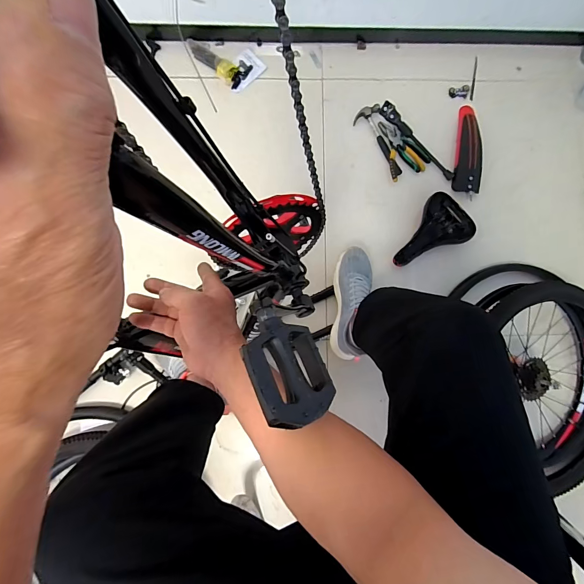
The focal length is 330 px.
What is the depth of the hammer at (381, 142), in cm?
97.0
